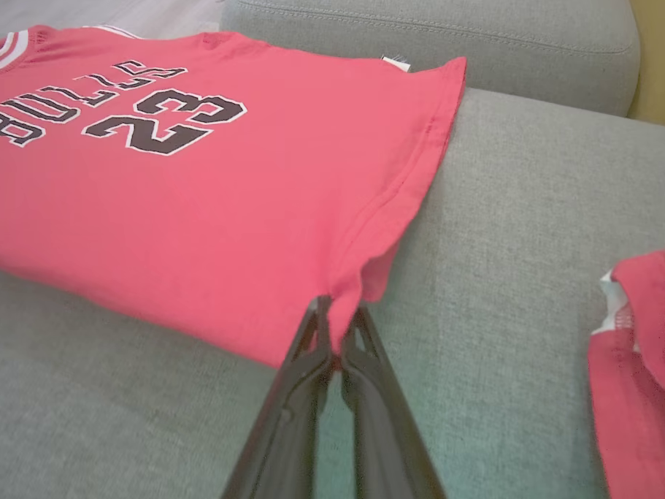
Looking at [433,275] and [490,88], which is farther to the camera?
[490,88]

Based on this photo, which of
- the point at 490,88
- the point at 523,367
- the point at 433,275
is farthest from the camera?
the point at 490,88

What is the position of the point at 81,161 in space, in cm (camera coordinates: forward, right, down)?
(20.3, -14.1, -5.0)

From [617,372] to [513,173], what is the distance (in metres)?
0.13

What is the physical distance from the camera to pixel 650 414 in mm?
119

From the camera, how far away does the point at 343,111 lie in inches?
9.93

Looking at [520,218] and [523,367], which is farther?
[520,218]

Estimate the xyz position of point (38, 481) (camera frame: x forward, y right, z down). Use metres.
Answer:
(0.134, -0.120, 0.094)

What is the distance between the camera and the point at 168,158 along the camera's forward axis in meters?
0.21

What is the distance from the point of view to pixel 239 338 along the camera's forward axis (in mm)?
133

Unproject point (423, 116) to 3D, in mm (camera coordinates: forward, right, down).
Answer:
(251, 61, -90)

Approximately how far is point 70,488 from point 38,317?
83 millimetres

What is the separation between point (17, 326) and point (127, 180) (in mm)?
90

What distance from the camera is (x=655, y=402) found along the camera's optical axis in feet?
0.40

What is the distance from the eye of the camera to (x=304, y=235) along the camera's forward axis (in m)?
0.17

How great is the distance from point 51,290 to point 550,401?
24.3 centimetres

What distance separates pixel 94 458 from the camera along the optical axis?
0.14 metres

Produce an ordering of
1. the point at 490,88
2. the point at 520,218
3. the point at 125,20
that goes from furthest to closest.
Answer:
the point at 125,20, the point at 490,88, the point at 520,218

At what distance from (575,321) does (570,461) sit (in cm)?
6.4

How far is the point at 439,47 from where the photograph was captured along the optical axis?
441 mm

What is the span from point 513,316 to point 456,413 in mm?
56

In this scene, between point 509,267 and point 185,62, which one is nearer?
point 509,267

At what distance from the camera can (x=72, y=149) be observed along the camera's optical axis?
8.30 inches
